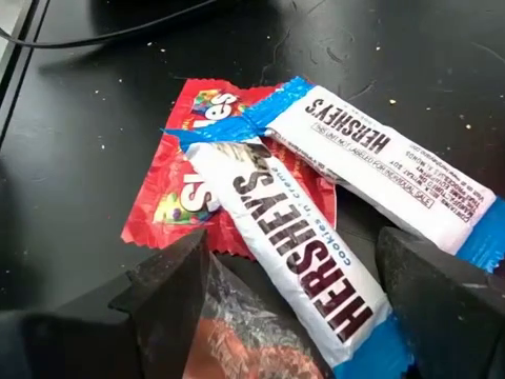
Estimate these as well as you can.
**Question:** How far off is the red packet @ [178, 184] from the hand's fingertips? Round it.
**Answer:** 5 centimeters.

